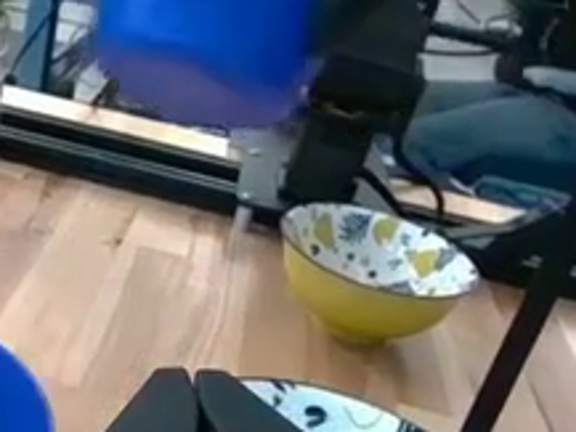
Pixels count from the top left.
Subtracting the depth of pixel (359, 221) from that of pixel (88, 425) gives -22 centimeters.
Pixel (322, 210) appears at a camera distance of 59 centimeters.
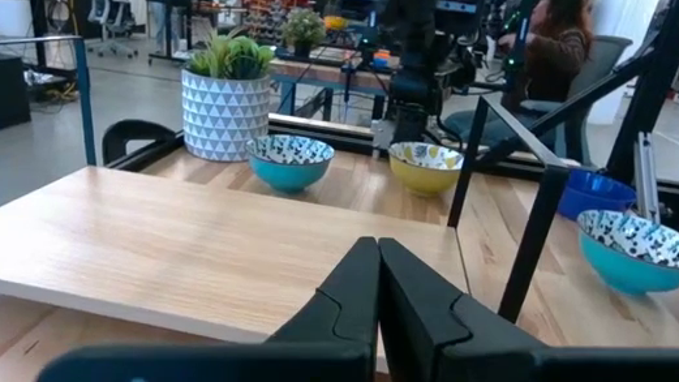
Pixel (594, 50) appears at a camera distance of 233 centimeters.
